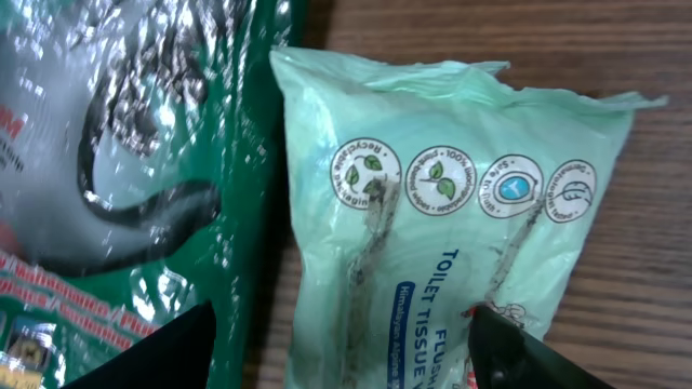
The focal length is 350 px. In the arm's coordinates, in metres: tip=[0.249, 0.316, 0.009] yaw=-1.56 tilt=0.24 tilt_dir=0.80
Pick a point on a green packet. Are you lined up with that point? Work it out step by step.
Green packet: pixel (450, 166)
Spot straight below the gripper: (342, 321)
Error right in the picture ≈ 0.024 m
Error up in the picture ≈ 0.045 m
Picture right, in the arm's axes = (cos(yaw), sin(yaw)) = (cos(-1.56), sin(-1.56)) = (0.011, -1.000)
Picture up, in the arm's axes = (-sin(yaw), cos(yaw)) = (1.000, 0.011)
Move = error right · picture right + error up · picture up = 0.024 · (0.011, -1.000) + 0.045 · (1.000, 0.011) = (0.045, -0.024) m
New position = tip + move = (0.249, 0.316) + (0.045, -0.024) = (0.294, 0.292) m
Distance to move = √(0.045² + (-0.024)²) = 0.051 m
Lined up (within 0.02 m)? 0.051 ≥ 0.02, so no
